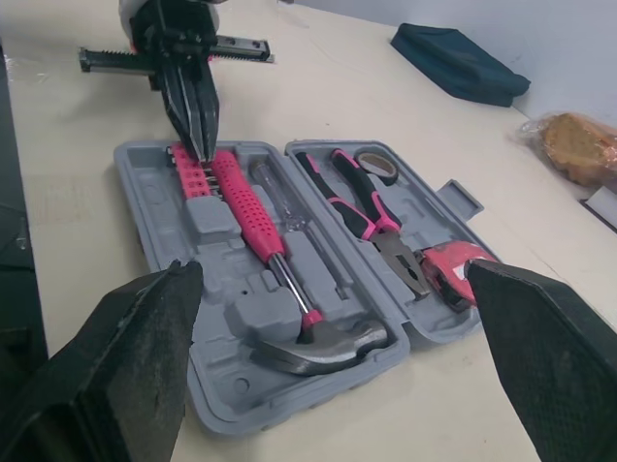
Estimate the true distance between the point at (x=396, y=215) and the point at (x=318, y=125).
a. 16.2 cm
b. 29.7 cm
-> a
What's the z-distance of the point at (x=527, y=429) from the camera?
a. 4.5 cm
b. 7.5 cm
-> b
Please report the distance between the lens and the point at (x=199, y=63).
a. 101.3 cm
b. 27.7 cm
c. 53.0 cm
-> b
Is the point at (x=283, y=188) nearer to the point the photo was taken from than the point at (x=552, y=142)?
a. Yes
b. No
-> a
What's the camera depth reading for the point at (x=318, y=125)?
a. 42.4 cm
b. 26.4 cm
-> a
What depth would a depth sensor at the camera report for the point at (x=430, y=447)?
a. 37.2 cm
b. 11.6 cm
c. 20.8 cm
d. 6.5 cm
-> c
